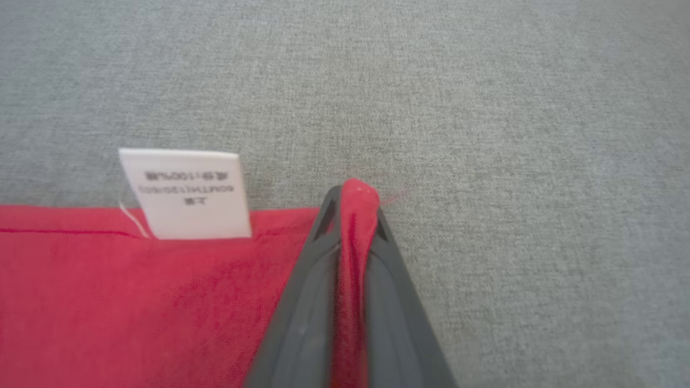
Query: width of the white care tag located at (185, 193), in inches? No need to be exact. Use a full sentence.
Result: The physical width of the white care tag located at (185, 193) comes out to 1 inch.
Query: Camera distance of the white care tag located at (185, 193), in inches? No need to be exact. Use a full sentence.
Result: Relative to the camera, the white care tag located at (185, 193) sits at a depth of 3 inches.
